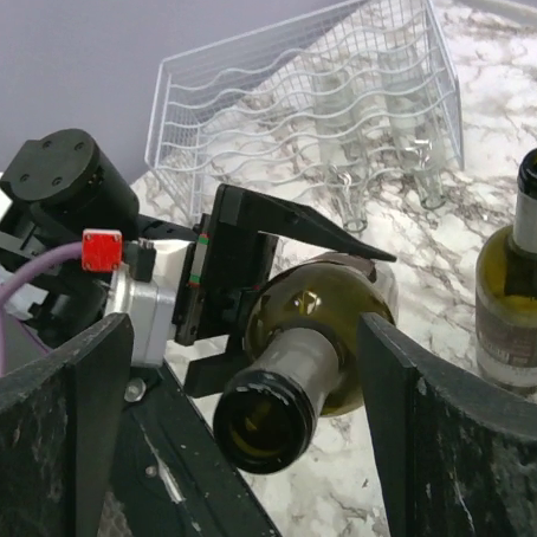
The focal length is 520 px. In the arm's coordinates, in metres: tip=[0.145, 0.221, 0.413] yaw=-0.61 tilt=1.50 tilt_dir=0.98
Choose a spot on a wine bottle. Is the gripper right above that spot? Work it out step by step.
Wine bottle: at (297, 385)
Spot straight below the gripper: (399, 528)
Error right in the picture ≈ 0.003 m
Error up in the picture ≈ -0.003 m
Picture right, in the arm's axes = (cos(yaw), sin(yaw)) = (cos(-0.61), sin(-0.61)) = (0.820, -0.573)
Picture up, in the arm's axes = (-sin(yaw), cos(yaw)) = (0.573, 0.820)
Move = error right * picture right + error up * picture up = 0.003 * (0.820, -0.573) + (-0.003) * (0.573, 0.820) = (0.001, -0.004) m
Target = tip + move = (0.145, 0.221) + (0.001, -0.004) = (0.146, 0.217) m
Length of the move = sqrt(0.001^2 + (-0.004)^2) = 0.004 m
Lined up (within 0.02 m)? 0.004 < 0.02, so yes
